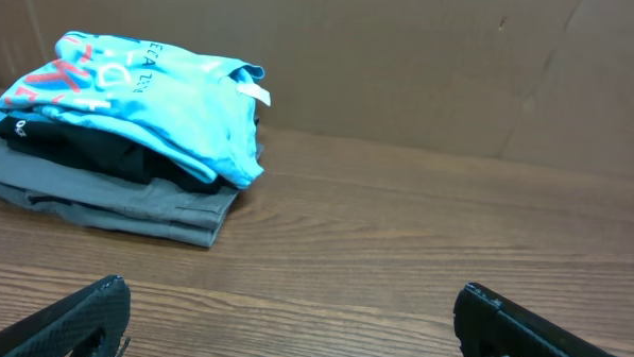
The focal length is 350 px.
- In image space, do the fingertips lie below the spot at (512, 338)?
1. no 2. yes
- 1. no
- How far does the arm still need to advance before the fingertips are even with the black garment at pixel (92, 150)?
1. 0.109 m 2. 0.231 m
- 2. 0.231 m
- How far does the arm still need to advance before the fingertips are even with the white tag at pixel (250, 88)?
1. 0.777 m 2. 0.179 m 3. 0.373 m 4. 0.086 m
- 3. 0.373 m
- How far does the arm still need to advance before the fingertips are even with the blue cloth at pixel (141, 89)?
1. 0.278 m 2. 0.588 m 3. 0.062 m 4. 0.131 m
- 1. 0.278 m
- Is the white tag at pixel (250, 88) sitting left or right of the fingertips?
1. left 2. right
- 1. left
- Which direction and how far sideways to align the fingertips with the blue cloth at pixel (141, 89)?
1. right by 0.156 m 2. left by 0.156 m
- 2. left by 0.156 m
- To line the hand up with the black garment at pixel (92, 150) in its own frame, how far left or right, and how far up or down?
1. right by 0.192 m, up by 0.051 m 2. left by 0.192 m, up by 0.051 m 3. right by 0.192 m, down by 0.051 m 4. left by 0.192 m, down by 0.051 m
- 4. left by 0.192 m, down by 0.051 m
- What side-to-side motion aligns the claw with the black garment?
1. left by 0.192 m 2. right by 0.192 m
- 1. left by 0.192 m
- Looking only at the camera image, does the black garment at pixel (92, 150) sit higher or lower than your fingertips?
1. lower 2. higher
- 2. higher
